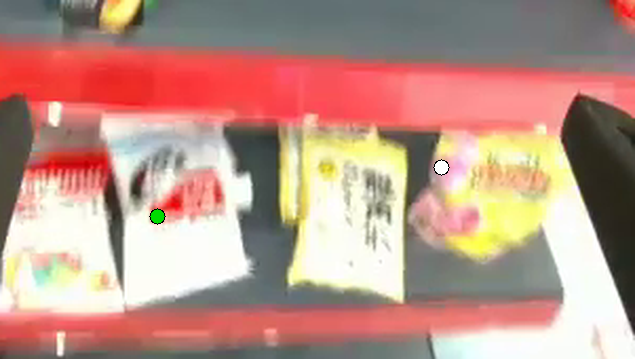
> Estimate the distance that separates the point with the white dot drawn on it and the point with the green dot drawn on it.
30.3 cm
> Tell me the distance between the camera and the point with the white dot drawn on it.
75.0 cm
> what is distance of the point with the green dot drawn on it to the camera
72.3 cm
